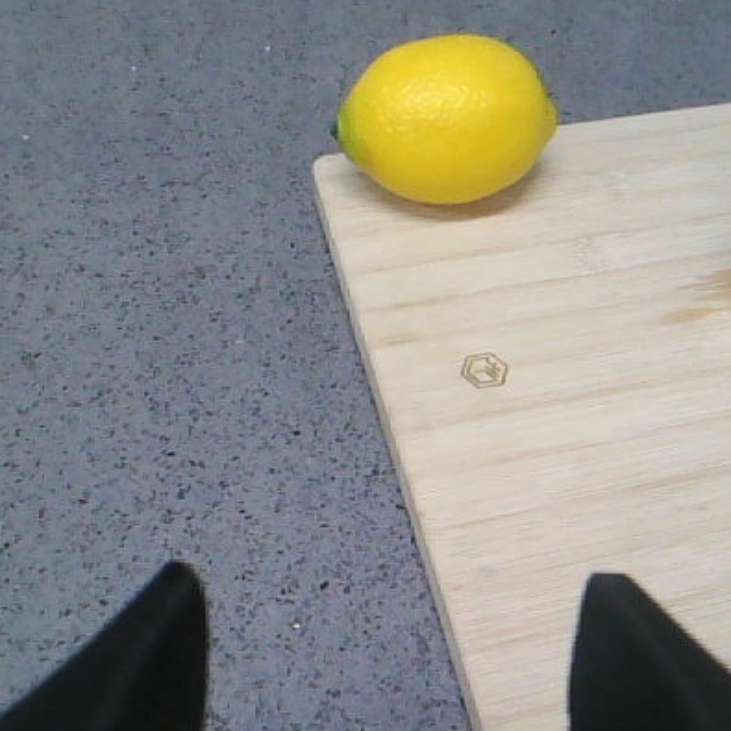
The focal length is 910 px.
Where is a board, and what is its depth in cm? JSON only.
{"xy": [591, 415], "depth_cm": 32.3}
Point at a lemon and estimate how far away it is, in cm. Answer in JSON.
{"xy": [446, 119], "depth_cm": 34.7}
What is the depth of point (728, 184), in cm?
41.2
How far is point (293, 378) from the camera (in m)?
0.353
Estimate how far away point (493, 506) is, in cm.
29.8
